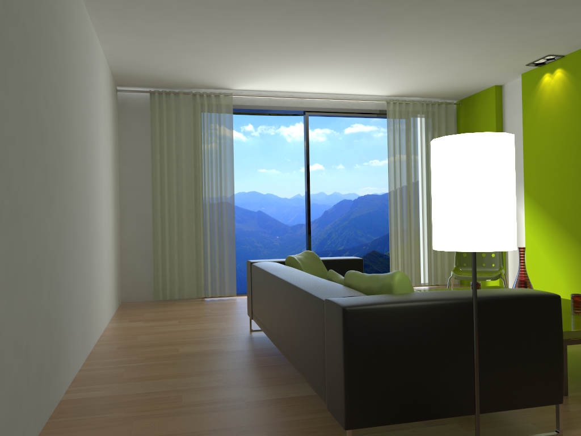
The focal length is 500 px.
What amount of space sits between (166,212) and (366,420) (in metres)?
4.66

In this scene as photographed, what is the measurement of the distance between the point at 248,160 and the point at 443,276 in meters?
6.96

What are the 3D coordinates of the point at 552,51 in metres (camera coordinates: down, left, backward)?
(-1.70, -2.68, -5.15)

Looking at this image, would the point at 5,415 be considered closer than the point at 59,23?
Yes

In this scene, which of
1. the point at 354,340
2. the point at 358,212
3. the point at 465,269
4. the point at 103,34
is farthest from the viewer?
the point at 358,212

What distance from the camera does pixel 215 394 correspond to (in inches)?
111

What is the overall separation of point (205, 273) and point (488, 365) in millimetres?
4642

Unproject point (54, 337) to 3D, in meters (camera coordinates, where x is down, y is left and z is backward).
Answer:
(0.63, 1.25, -2.66)

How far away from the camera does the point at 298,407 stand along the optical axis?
8.49 feet

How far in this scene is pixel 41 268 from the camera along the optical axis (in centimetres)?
242

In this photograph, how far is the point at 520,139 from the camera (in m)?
6.12

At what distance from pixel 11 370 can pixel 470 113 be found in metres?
6.46

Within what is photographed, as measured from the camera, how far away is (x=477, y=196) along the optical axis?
167 centimetres

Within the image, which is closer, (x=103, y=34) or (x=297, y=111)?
(x=103, y=34)

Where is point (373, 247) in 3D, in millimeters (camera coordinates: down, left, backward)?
(750, -2119, -12915)

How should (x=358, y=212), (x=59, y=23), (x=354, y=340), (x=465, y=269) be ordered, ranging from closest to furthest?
(x=354, y=340)
(x=59, y=23)
(x=465, y=269)
(x=358, y=212)

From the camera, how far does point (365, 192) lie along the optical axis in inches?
510

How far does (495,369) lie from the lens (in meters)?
2.09

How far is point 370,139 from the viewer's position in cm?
1293

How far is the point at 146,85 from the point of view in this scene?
6093mm

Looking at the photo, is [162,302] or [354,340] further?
[162,302]

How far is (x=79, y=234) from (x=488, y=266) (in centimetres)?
382

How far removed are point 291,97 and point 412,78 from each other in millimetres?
1539
